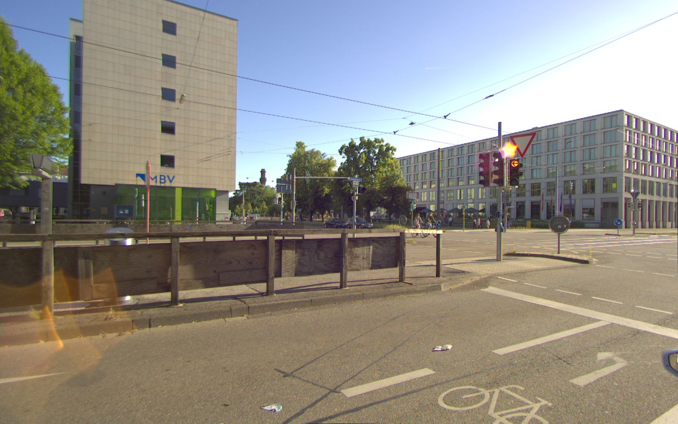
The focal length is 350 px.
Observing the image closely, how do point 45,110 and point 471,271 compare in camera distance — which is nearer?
point 471,271

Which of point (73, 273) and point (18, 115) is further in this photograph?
point (18, 115)

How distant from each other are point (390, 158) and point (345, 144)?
11.7 metres

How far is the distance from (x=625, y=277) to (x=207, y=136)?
3745 cm

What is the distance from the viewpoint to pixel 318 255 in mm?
6256

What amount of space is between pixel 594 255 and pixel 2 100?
107ft

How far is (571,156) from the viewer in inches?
3056

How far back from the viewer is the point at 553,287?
7.35 m

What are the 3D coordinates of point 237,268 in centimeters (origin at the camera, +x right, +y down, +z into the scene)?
(-164, 81, 550)

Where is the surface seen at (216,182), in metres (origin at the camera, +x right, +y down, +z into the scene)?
(-13.73, -3.42, 38.19)

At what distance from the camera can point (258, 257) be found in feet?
18.6

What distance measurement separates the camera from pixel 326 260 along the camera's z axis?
6.37m

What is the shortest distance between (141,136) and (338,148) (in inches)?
1519

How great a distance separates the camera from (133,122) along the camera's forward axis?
3417 cm

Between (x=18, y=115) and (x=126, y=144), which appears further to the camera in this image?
(x=126, y=144)

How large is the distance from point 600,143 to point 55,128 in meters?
89.3

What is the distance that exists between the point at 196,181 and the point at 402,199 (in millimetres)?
34240

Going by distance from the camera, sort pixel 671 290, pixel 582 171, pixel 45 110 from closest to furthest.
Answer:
pixel 671 290 → pixel 45 110 → pixel 582 171

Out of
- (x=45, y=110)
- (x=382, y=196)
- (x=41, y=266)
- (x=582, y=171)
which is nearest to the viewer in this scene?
(x=41, y=266)

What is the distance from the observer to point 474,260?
35.4 ft

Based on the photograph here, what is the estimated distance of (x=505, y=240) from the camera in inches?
816

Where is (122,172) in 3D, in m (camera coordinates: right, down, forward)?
(-21.26, -3.87, 33.78)

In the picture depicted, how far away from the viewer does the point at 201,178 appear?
37.4 m
